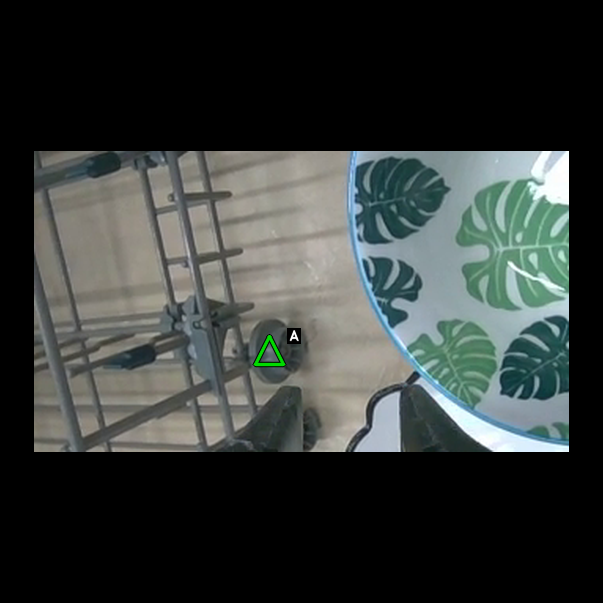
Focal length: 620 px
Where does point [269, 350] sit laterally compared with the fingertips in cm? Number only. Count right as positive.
-4.5
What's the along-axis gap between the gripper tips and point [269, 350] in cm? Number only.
11.9
